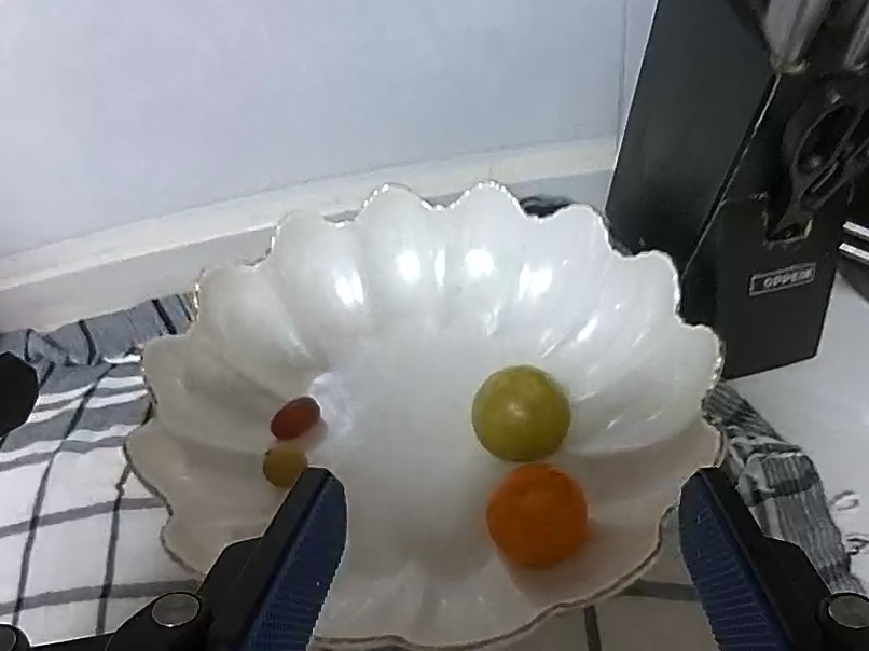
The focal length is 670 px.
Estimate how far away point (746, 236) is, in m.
0.32
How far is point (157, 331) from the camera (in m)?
0.41
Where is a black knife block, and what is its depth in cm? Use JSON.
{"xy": [741, 227], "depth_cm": 31.5}
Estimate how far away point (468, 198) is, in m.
0.41
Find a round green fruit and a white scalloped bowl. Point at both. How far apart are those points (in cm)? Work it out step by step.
Round green fruit: pixel (522, 413), depth ≈ 30.7 cm
White scalloped bowl: pixel (417, 271), depth ≈ 40.4 cm
Gap across the image ≈ 9.4 cm
Depth gap = 40.4 - 30.7 = 9.7 cm
Distance = √(gap across the image² + depth gap²) = √(9.4² + 9.7²) = 13.5 cm
